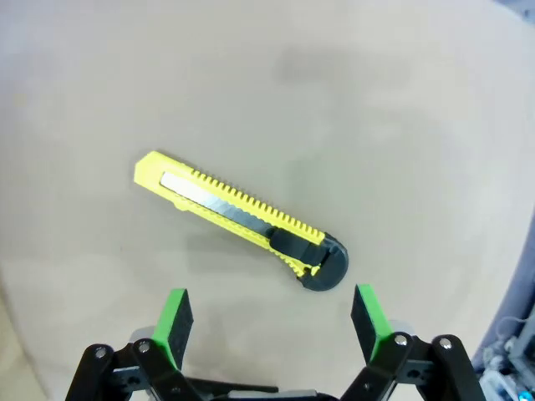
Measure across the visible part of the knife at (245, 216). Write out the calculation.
Real size ≈ 14.4 cm
Edges: (146, 155), (343, 277)
Size in the image = √((343 − 146)² + (277 − 155)²) = 232 px
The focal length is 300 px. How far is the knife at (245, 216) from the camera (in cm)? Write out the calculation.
Distance = focal length × real size ÷ size in the image = 300 × 14.4 ÷ 232 = 18.6 cm
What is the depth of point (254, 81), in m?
0.163
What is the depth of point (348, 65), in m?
0.160
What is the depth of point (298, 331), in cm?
21.3
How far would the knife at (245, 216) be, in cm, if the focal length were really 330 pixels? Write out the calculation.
Distance = focal length × real size ÷ size in the image = 330 × 14.4 ÷ 232 = 20.5 cm
